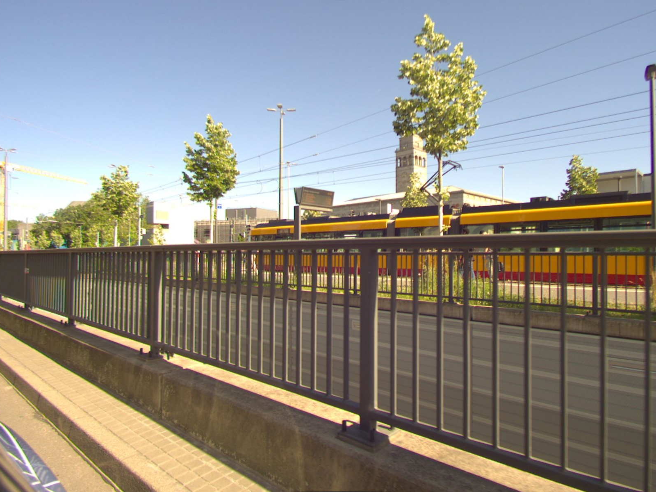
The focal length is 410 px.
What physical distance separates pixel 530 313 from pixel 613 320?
118 cm

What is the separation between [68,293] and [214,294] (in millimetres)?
8074

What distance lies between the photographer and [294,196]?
1480 cm

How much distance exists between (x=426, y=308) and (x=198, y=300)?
8697mm

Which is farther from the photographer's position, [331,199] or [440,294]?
[331,199]

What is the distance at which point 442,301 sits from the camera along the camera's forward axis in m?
8.47

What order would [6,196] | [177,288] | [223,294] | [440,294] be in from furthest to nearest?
[6,196] > [177,288] > [223,294] > [440,294]

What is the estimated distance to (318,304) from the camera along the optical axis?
10.4 metres

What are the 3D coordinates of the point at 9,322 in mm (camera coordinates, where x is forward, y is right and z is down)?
(7021, -5302, 1248)

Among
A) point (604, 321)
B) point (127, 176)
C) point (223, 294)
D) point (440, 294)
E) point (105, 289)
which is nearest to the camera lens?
point (105, 289)

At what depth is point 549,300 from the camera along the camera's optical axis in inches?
294

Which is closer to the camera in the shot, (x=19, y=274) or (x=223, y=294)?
(x=19, y=274)

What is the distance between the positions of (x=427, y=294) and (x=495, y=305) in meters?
1.51

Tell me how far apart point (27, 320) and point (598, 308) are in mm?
9482

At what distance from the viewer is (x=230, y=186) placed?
16676mm

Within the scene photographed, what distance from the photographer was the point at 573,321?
633 cm

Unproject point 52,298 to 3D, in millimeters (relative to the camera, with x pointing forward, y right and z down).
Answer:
(5937, -3889, 721)

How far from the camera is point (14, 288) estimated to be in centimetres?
765

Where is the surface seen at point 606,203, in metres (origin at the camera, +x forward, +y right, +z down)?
(14.11, 9.85, -1.45)

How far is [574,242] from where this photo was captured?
1.44m

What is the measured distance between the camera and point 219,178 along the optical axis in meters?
17.1

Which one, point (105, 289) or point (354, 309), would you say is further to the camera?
point (354, 309)

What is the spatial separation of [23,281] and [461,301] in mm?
8020
